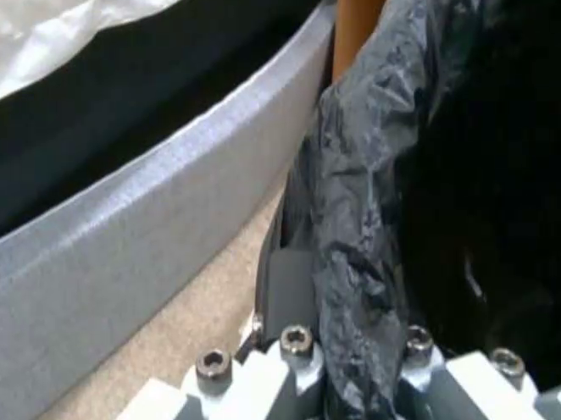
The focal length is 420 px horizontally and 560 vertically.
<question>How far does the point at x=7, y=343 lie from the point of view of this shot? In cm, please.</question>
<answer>45.4cm.</answer>
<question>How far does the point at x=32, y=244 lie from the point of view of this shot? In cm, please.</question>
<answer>45.5cm.</answer>
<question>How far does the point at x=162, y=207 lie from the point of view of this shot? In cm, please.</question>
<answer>55.7cm.</answer>
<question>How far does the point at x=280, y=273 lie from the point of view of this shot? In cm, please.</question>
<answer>11.4cm.</answer>
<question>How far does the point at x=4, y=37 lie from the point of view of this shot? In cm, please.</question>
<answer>36.5cm.</answer>
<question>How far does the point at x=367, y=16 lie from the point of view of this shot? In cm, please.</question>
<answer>91.8cm.</answer>
